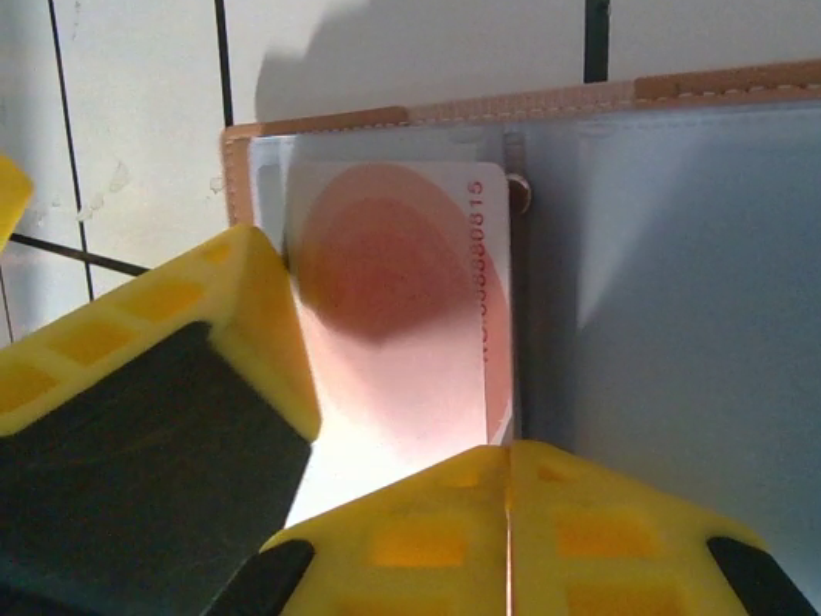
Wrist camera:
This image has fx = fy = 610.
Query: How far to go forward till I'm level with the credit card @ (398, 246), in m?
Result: About 0.027 m.
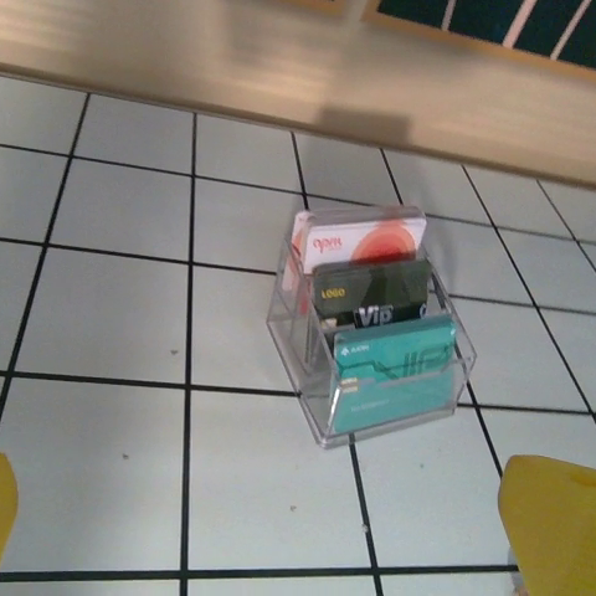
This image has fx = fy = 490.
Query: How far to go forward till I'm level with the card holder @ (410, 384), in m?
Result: About 0.171 m.
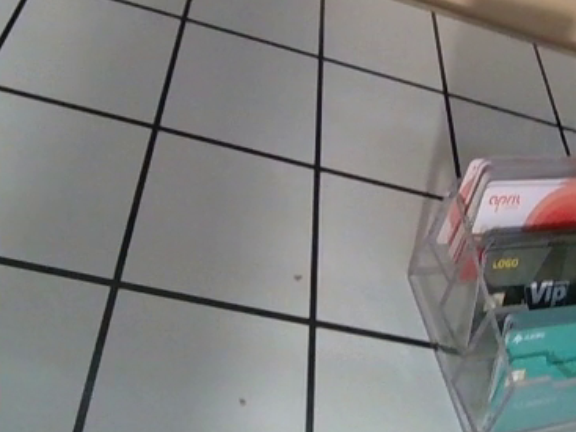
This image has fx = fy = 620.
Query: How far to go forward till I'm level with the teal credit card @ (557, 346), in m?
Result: About 0.155 m.
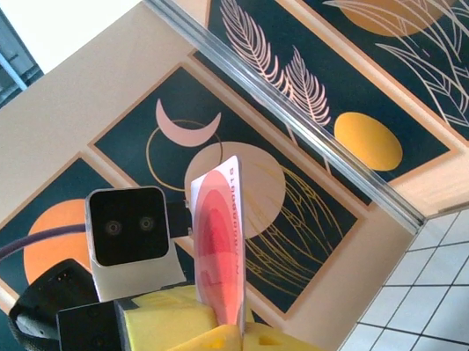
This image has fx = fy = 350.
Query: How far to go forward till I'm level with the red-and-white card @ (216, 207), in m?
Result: About 0.027 m.
